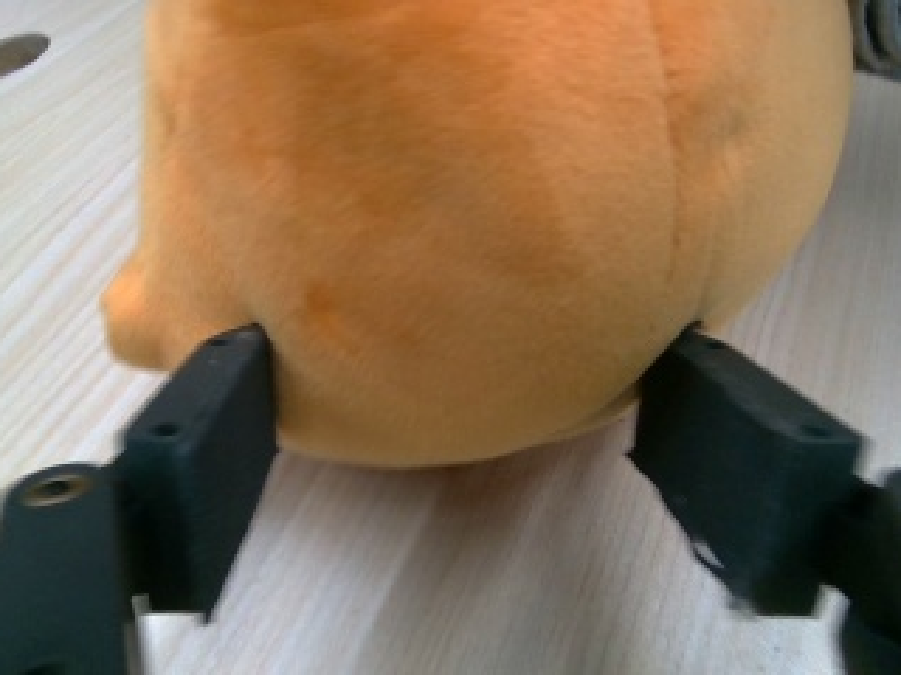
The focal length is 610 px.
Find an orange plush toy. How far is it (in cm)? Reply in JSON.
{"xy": [446, 212], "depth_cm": 7.4}
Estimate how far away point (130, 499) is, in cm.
6.8
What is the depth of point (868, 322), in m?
0.148
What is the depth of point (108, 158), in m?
0.245
